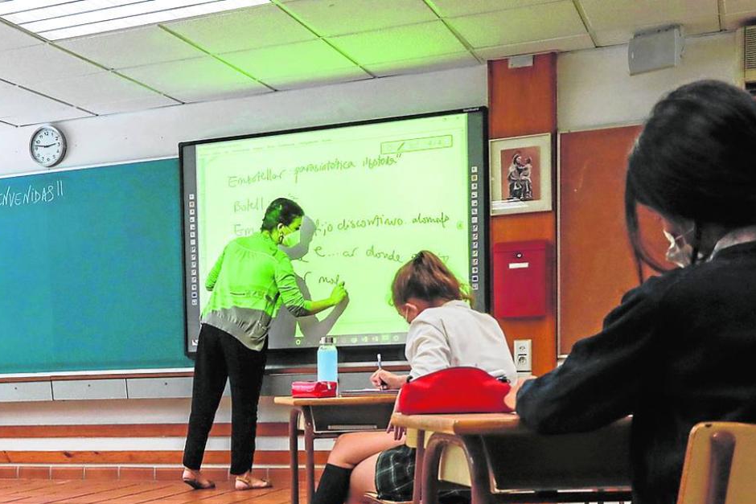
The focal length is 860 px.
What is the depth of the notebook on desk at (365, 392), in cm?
265.6
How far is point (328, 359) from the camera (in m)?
2.965
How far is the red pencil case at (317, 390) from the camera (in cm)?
250.6
